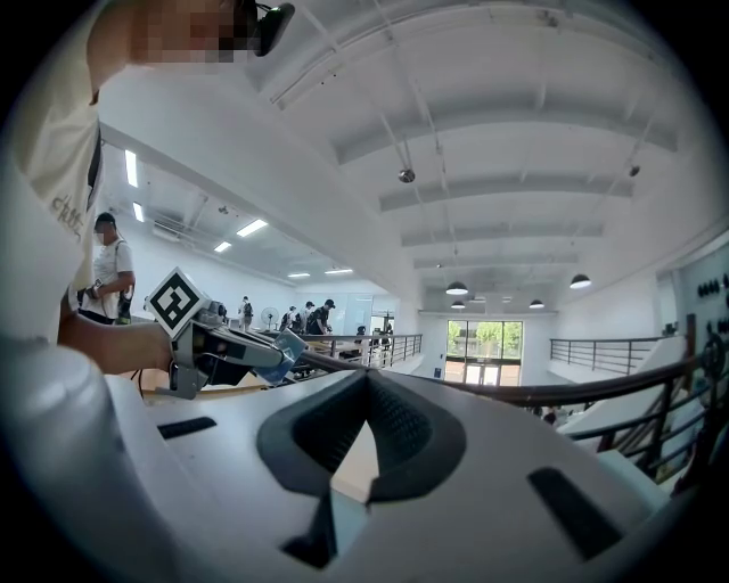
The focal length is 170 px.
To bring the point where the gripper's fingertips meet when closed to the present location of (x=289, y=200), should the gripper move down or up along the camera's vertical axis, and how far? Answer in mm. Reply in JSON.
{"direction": "up", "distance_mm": 1012}

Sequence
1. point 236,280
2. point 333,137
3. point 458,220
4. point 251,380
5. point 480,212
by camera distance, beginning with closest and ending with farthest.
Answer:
point 251,380 < point 333,137 < point 480,212 < point 458,220 < point 236,280

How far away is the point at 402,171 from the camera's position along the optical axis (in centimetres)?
167.6

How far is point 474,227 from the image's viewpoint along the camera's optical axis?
3668mm

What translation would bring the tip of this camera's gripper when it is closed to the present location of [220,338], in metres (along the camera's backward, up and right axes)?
(-0.063, -0.010, -0.174)

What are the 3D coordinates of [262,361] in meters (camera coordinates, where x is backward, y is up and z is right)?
(-0.201, -0.100, -0.142)

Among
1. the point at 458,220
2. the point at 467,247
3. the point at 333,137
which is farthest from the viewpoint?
the point at 467,247

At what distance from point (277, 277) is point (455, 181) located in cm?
615.0

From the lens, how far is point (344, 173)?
8.188 feet

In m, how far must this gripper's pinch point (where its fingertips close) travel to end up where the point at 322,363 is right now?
0.900

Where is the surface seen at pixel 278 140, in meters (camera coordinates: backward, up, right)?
(-1.455, 1.657, -1.001)

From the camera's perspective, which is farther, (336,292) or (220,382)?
(336,292)

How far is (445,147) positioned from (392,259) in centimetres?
267.6

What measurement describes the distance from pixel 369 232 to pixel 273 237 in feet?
10.772

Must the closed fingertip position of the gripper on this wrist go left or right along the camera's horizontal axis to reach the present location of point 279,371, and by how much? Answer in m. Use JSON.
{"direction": "left", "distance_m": 0.124}

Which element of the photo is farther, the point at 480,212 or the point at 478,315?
the point at 478,315

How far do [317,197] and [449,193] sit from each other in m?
2.349

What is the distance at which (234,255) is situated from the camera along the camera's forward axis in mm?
4952

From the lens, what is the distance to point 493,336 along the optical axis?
5.478 metres

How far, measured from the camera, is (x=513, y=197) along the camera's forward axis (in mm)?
2490

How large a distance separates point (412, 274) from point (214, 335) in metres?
5.907

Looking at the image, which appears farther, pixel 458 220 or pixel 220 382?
pixel 458 220

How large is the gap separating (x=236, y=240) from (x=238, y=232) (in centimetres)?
248.7

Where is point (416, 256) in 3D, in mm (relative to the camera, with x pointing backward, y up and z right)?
(-5387, 1000, 1570)

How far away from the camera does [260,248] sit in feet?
17.981

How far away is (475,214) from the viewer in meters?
3.261

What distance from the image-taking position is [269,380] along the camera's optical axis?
0.220 metres
